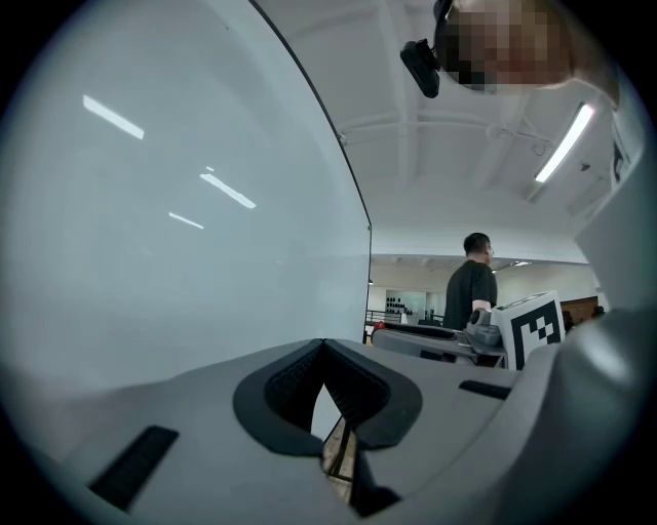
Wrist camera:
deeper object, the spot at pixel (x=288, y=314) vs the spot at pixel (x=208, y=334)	The spot at pixel (x=288, y=314).
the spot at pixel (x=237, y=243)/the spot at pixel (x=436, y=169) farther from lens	The spot at pixel (x=436, y=169).
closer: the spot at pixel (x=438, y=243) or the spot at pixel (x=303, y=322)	The spot at pixel (x=303, y=322).
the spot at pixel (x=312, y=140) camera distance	23.7 centimeters.
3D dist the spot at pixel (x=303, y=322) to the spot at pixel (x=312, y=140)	31.0 centimeters.
